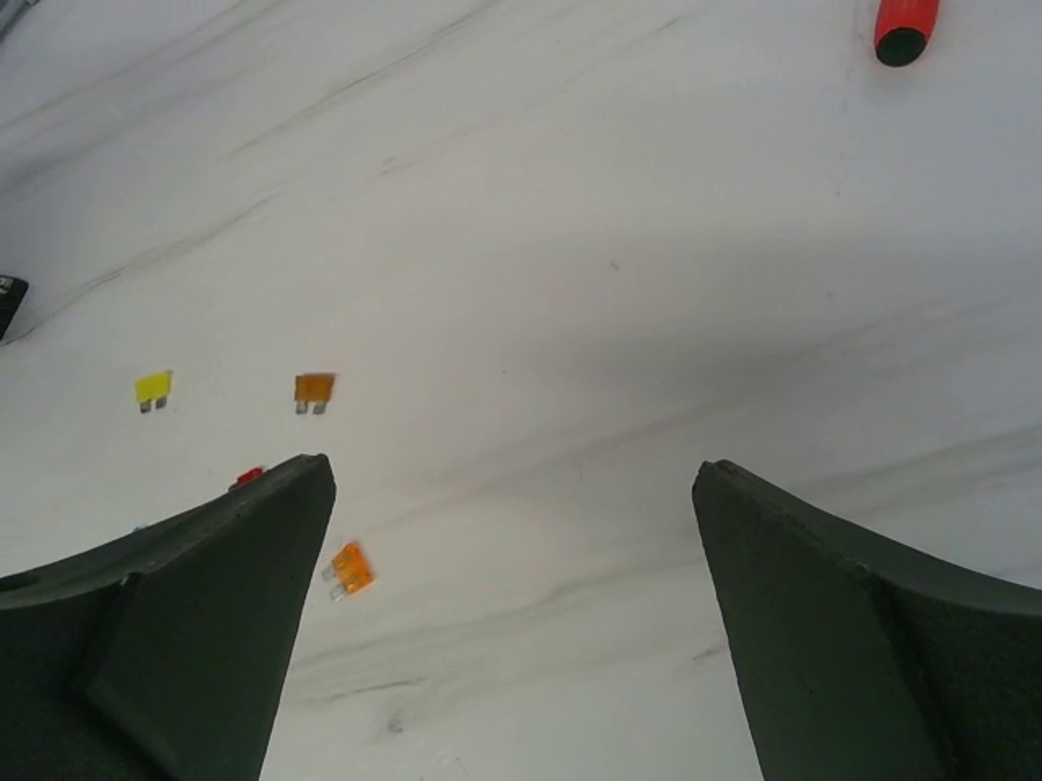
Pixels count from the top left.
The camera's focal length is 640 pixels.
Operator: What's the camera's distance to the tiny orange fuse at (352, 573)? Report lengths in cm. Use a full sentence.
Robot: The z-distance from the camera to the tiny orange fuse at (352, 573) is 27 centimetres.
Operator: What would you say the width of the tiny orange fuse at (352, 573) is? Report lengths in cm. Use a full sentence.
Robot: For the tiny orange fuse at (352, 573), the width is 2 centimetres.
